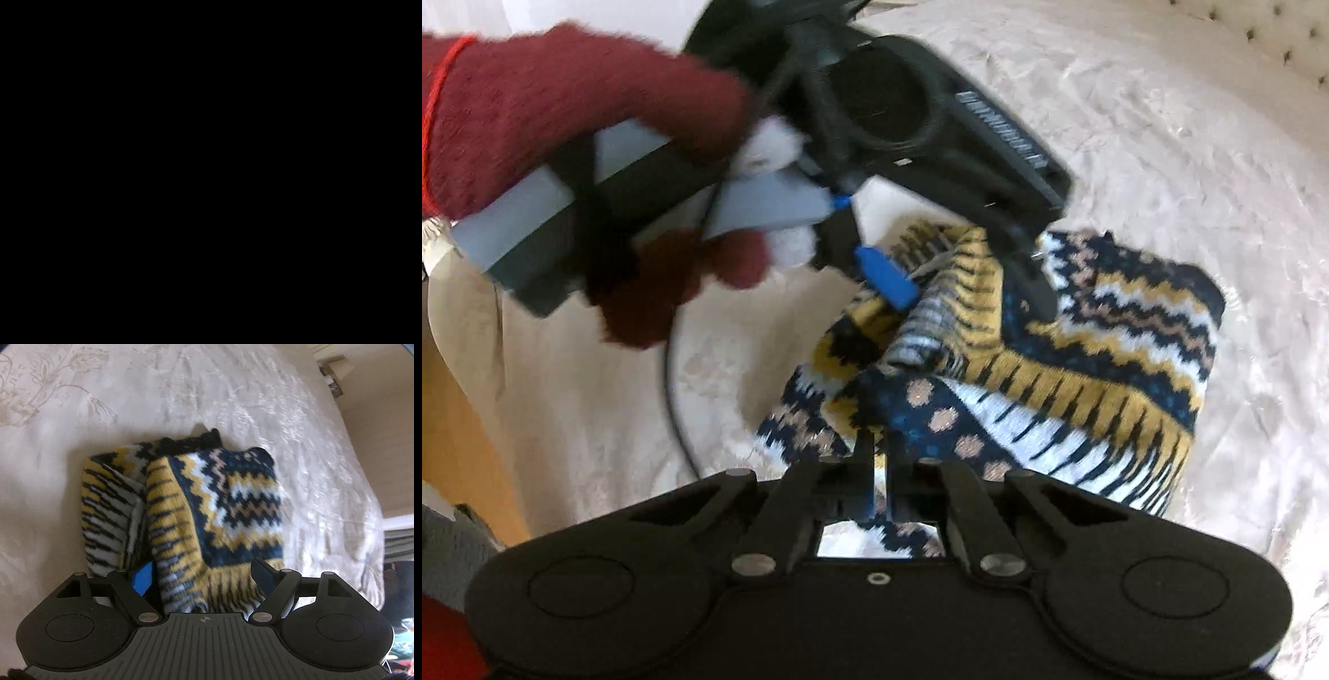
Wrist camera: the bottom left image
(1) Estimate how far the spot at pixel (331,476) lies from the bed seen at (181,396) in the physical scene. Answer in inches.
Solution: 19.0 inches
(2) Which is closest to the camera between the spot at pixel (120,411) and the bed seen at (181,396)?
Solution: The spot at pixel (120,411)
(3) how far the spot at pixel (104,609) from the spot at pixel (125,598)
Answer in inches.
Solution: 0.5 inches
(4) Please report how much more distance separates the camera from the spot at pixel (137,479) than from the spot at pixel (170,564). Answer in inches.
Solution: 1.2 inches
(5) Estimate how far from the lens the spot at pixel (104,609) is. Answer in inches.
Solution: 2.4 inches
